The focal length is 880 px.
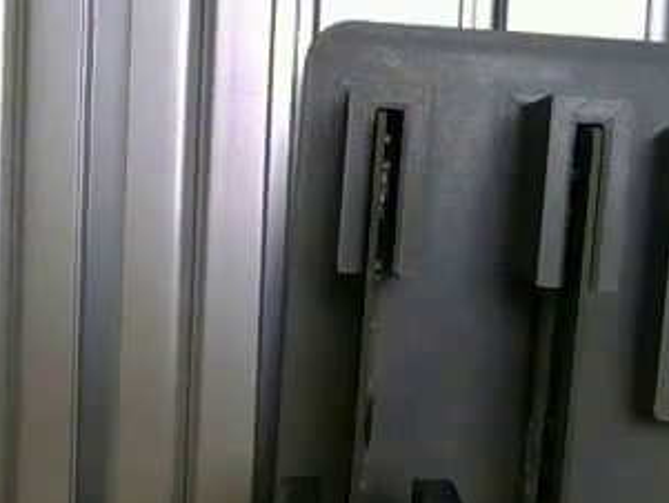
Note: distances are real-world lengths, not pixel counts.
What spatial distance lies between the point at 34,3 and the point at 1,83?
0.02 m

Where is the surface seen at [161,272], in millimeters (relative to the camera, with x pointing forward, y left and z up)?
(188, 38, -5)

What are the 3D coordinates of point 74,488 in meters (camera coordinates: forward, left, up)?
(0.190, 0.057, -0.052)

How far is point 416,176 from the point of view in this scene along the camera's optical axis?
0.16 metres

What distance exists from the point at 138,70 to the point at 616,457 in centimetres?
13.0

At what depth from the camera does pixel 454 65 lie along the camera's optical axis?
7.11 inches

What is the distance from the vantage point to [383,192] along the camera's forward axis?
0.521 ft

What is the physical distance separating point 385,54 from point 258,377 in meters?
0.07

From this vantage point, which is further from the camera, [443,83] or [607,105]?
[443,83]

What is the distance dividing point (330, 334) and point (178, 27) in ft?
0.24

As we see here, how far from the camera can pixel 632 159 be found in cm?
18.1

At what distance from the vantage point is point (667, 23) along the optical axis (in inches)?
7.48

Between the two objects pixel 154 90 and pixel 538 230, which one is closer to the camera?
pixel 538 230

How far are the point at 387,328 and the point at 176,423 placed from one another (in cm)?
5.1

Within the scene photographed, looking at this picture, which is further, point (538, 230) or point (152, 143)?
point (152, 143)

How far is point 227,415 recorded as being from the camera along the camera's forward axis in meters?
0.19

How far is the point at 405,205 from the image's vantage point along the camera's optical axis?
0.16 meters

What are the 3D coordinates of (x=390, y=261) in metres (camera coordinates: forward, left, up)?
(0.164, -0.010, -0.002)

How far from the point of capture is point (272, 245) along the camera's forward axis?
0.19 metres

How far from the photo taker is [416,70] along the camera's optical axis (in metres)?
0.18

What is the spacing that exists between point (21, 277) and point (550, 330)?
0.367ft
